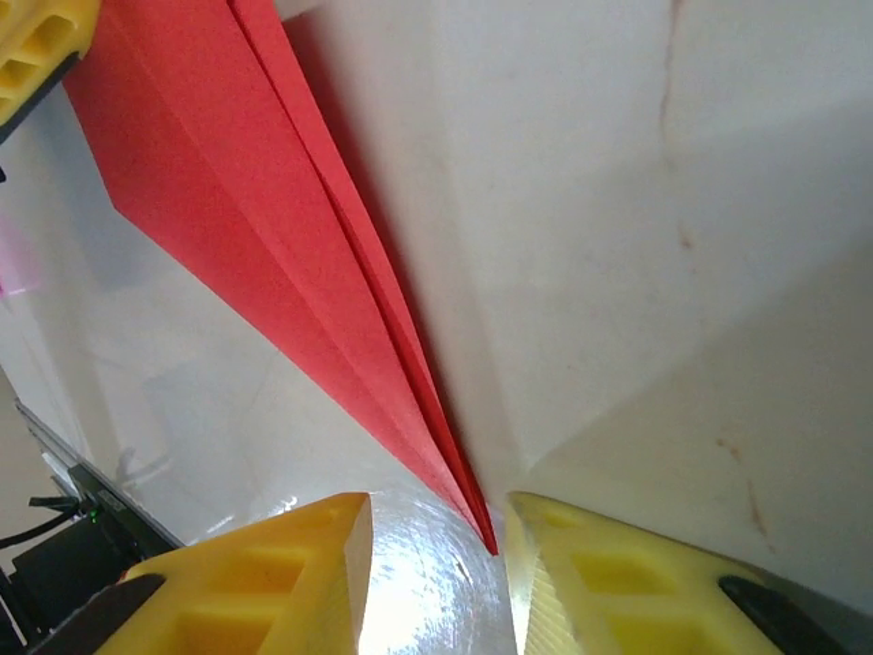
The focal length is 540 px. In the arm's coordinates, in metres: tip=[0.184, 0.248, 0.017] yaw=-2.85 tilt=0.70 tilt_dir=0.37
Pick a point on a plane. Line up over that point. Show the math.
Plane: pixel (246, 205)
Where the gripper would land: (457, 503)
Offset right in the image ≈ -0.054 m
Offset up in the image ≈ 0.045 m
Image right, in the arm's axes = (cos(yaw), sin(yaw)) = (cos(-2.85), sin(-2.85)) = (-0.958, -0.287)
Image up, in the arm's axes = (-sin(yaw), cos(yaw)) = (0.287, -0.958)
Move = offset right * image right + offset up * image up = -0.054 * (-0.958, -0.287) + 0.045 * (0.287, -0.958) = (0.065, -0.028) m
New position = tip + move = (0.184, 0.248) + (0.065, -0.028) = (0.249, 0.220) m
Length of the move = sqrt(0.065^2 + (-0.028)^2) = 0.071 m
Already lined up (within 0.02 m)? 0.071 >= 0.02, so no
